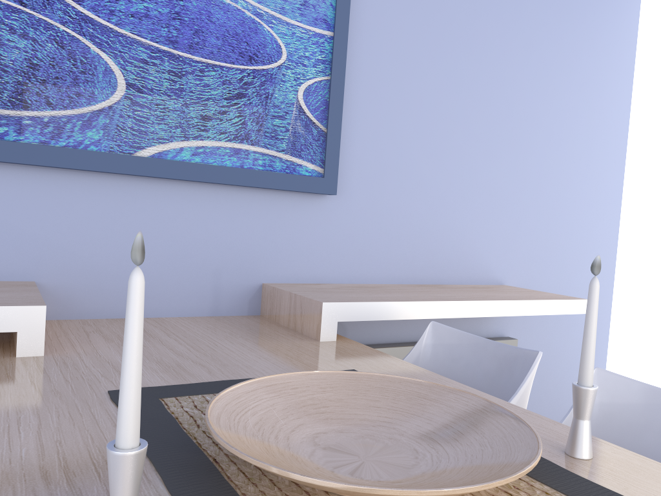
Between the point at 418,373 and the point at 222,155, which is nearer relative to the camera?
the point at 418,373

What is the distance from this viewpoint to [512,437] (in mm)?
862

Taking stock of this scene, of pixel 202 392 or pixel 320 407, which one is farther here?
pixel 202 392

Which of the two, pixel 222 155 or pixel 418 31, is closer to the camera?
pixel 222 155

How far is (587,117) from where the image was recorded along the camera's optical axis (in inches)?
120

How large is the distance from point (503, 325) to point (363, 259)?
916mm

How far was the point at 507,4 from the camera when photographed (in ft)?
8.81

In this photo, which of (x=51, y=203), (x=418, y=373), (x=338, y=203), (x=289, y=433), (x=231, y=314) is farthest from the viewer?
(x=338, y=203)

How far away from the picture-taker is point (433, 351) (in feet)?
6.02

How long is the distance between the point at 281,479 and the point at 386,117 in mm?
1824

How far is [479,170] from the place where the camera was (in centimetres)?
268

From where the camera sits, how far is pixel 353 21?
89.4 inches

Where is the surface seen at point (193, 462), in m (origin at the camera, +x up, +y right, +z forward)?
(-0.32, -0.20, 0.85)

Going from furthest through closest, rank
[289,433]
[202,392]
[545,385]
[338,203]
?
1. [545,385]
2. [338,203]
3. [202,392]
4. [289,433]

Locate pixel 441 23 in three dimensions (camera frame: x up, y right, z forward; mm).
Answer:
(978, 486, 2497)

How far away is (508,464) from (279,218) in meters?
1.52

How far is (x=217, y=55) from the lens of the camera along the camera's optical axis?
1935 millimetres

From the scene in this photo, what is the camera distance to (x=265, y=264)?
7.08 ft

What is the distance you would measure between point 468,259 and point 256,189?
43.8 inches

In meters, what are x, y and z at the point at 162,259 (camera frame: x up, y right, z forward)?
(-0.04, -0.58, 1.96)

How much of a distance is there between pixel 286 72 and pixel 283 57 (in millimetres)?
52

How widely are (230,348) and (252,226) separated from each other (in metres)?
0.64

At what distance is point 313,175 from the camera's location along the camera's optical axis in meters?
2.16
